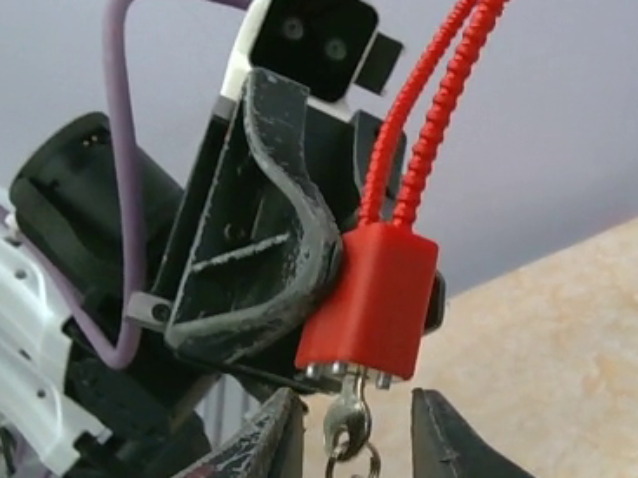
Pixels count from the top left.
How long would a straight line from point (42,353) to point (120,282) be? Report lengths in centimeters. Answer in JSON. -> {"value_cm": 10.0}
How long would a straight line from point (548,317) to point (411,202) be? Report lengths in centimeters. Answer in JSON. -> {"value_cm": 49.9}
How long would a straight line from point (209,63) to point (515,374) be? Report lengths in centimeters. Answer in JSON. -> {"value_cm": 40.3}
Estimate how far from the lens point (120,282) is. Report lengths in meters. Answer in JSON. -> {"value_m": 0.307}
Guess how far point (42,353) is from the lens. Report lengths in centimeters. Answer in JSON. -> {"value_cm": 37.4}
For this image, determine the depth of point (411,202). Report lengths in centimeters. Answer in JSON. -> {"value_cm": 14.5}
